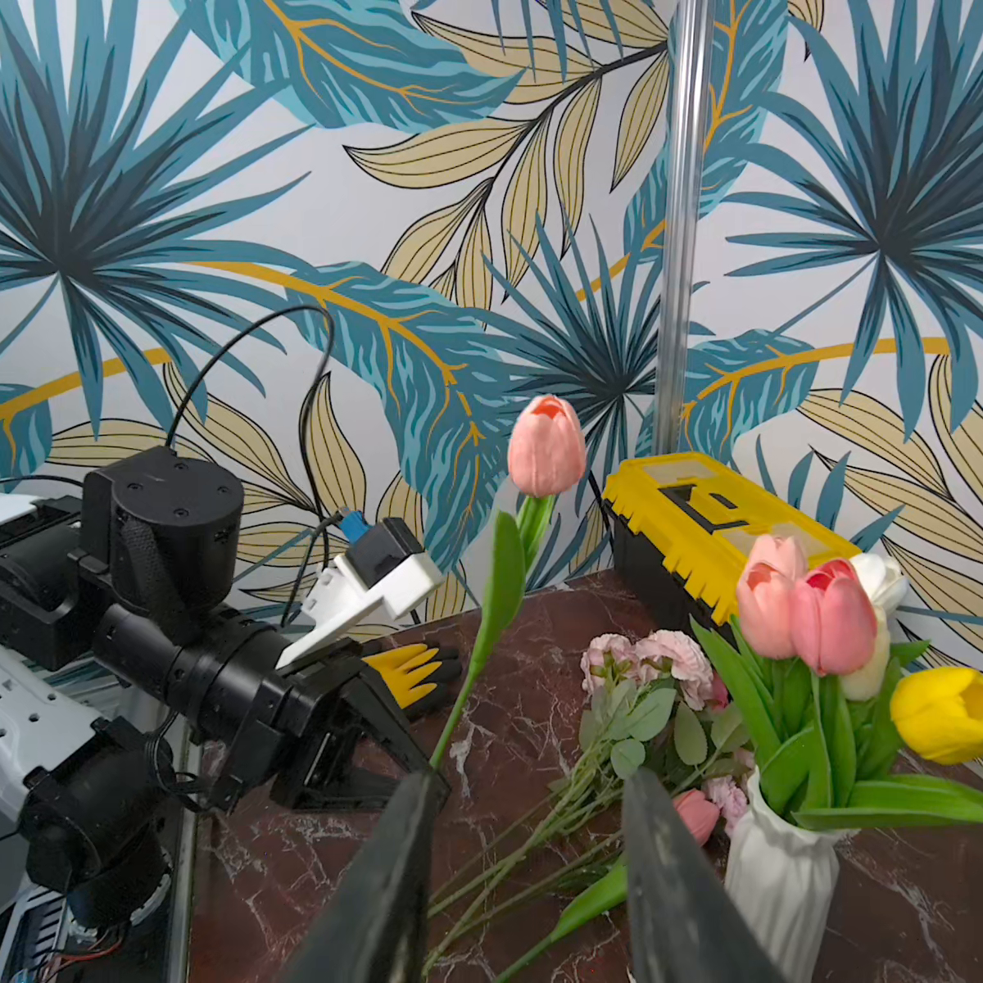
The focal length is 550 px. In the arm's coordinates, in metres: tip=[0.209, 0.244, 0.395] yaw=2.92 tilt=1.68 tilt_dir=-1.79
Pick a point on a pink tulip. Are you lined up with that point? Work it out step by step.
Pink tulip: pixel (547, 447)
Going straight down, the gripper lands: below the picture
Error right in the picture ≈ 0.007 m
Error up in the picture ≈ 0.137 m
Picture right, in the arm's axes = (cos(yaw), sin(yaw)) = (cos(2.92), sin(2.92)) = (-0.976, 0.220)
Picture up, in the arm's axes = (-sin(yaw), cos(yaw)) = (-0.220, -0.976)
Move = error right * picture right + error up * picture up = 0.007 * (-0.976, 0.220) + 0.137 * (-0.220, -0.976) = (-0.037, -0.132) m
New position = tip + move = (0.209, 0.244) + (-0.037, -0.132) = (0.172, 0.112) m
Distance to move = sqrt((-0.037)^2 + (-0.132)^2) = 0.137 m
Lined up (within 0.02 m)? 0.137 >= 0.02, so no
